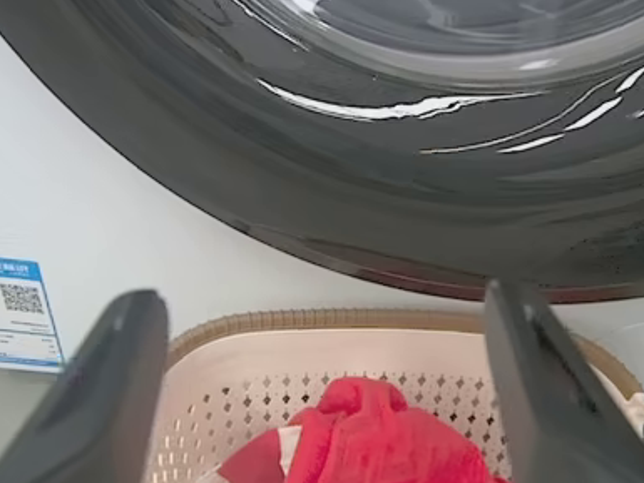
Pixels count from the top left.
What's the distance to the spot at pixel [46, 184] from the camera position? Tell me briefly. Answer: Estimated at 44.8 centimetres.
Between the spot at pixel [435, 428] and the spot at pixel [0, 268], which is nearer the lens? Tell me briefly. Answer: The spot at pixel [435, 428] is the nearer one.
Distance, the spot at pixel [626, 323] to the spot at pixel [56, 209]? Tell me briefly. Answer: Just about 34.1 centimetres.
Depth reading at the spot at pixel [405, 214]? Tell me briefly. Answer: The spot at pixel [405, 214] sits about 39.8 centimetres away.
Please give distance of the spot at pixel [46, 184] from the spot at pixel [435, 428]. Tell me briefly. Answer: Looks like 24.4 centimetres.
Between the spot at pixel [56, 209] and the spot at pixel [485, 97], which is nearer the lens? Tell me briefly. Answer: The spot at pixel [485, 97] is nearer the lens.
